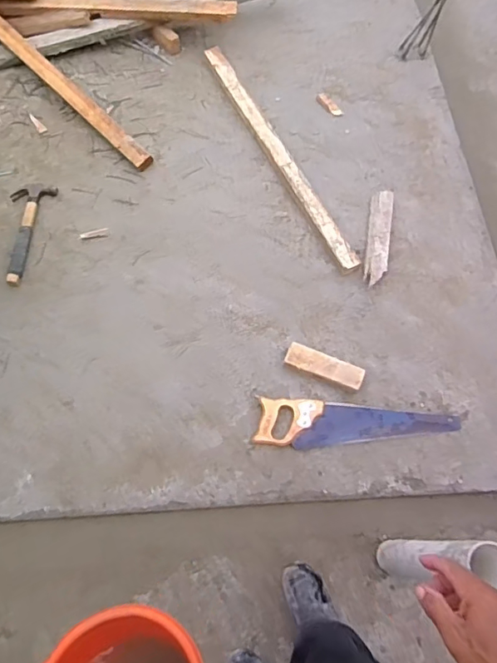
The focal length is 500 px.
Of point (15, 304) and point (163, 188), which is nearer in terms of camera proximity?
point (15, 304)

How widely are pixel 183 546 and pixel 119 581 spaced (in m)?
0.170

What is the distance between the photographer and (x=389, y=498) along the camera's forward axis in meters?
1.289

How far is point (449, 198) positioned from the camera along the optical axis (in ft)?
5.295

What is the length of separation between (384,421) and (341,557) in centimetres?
35.5

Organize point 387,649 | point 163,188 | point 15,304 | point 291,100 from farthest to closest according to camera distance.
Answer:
point 291,100 → point 163,188 → point 15,304 → point 387,649

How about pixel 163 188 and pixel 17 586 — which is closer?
pixel 17 586

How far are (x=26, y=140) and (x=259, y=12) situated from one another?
1.002m

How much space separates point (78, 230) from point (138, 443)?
0.683m

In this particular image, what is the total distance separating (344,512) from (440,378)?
447mm

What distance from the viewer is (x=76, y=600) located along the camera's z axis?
3.948 ft

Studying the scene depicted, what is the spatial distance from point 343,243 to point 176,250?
1.636 ft

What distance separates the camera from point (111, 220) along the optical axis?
1556 millimetres

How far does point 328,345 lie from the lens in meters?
1.427

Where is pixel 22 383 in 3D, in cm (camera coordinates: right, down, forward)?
(-61.8, 14.3, 136.7)

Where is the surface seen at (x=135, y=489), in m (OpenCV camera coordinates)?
(-0.288, 0.400, 1.279)

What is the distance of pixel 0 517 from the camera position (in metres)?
1.231

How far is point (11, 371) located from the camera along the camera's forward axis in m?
1.378

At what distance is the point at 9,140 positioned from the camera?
166.4 cm

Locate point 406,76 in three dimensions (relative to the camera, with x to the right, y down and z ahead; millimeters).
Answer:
(569, -920, 1819)

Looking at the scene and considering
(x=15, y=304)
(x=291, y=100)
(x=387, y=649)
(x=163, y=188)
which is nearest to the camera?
(x=387, y=649)

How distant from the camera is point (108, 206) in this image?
158.1cm

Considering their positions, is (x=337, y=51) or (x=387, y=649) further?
(x=337, y=51)
